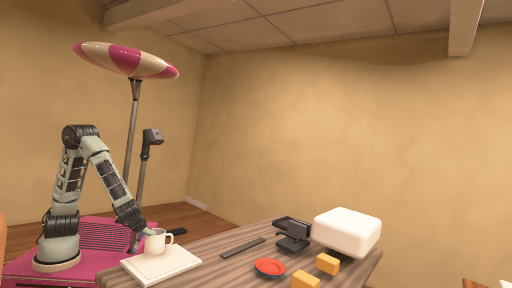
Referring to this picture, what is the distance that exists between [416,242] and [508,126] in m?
1.282

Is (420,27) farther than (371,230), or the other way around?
(420,27)

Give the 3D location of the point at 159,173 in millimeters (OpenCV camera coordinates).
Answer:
(-1590, 486, 4052)

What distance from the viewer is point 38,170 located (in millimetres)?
2821

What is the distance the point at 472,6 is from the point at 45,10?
3.869 m

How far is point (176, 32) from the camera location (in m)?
3.590

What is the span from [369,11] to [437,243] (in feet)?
7.395

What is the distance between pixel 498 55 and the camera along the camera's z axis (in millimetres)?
2131

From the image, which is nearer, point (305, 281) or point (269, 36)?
point (305, 281)

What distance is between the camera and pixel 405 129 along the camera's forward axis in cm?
251.1

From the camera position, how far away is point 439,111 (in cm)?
235.3

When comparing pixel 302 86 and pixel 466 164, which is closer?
pixel 466 164

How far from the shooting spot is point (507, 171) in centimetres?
205.2

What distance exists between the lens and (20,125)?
2.647 metres

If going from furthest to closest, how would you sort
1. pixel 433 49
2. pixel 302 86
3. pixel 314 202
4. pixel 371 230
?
pixel 302 86 → pixel 314 202 → pixel 433 49 → pixel 371 230

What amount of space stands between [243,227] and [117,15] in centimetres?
284.0

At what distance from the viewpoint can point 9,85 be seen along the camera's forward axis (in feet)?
8.327

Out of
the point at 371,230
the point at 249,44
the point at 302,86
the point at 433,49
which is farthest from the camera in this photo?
the point at 249,44

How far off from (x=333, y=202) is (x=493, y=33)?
2.163 m

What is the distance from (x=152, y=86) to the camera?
12.278 feet

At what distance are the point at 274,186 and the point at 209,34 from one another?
2319 mm

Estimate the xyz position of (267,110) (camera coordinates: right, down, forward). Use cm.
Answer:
(16.6, -48.4, 355.5)

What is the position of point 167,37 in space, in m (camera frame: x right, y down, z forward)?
(-1.374, -1.654, 3.818)
